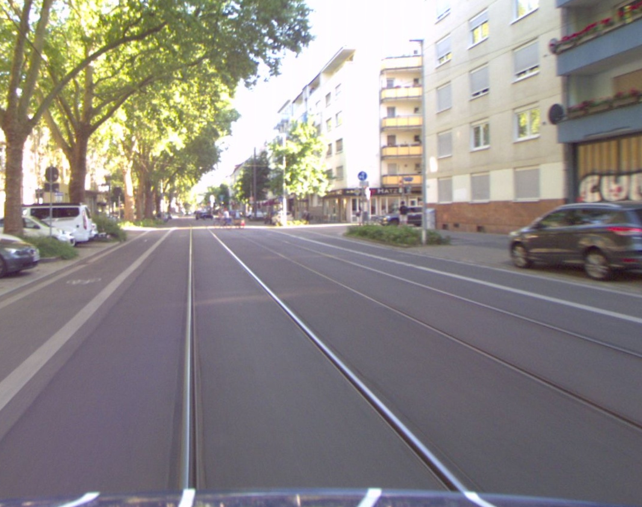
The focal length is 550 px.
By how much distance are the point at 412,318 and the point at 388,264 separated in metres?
8.92

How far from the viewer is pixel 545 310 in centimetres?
1035

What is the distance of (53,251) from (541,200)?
20.5 meters

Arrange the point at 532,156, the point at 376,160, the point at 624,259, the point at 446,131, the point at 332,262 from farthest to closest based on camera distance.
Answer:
1. the point at 376,160
2. the point at 446,131
3. the point at 532,156
4. the point at 332,262
5. the point at 624,259

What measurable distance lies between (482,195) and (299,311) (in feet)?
79.0

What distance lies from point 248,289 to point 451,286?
446 centimetres

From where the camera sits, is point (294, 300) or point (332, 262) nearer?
point (294, 300)

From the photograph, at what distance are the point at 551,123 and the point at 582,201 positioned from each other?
147 inches

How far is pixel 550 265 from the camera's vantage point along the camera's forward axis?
15326 millimetres

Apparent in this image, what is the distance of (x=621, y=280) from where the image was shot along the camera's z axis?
14920 mm

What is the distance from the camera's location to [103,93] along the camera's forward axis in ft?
102

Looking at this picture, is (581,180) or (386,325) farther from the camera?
(581,180)

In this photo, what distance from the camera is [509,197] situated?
28.9 metres

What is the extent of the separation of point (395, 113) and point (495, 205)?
28.2 metres

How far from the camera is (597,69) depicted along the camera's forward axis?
22740mm

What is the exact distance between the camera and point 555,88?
2524 cm

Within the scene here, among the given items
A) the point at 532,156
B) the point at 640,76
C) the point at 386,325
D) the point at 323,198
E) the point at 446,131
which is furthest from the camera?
the point at 323,198

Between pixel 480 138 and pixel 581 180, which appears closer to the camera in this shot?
pixel 581 180

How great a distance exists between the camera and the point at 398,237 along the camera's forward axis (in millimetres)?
26073

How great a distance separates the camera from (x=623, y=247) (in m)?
13.1

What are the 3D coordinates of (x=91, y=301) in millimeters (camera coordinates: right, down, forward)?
(-4431, 950, 9851)

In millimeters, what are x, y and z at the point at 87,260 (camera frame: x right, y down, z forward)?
(-8610, 284, 18654)

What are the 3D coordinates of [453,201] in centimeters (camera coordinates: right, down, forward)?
(701, -311, 3417)
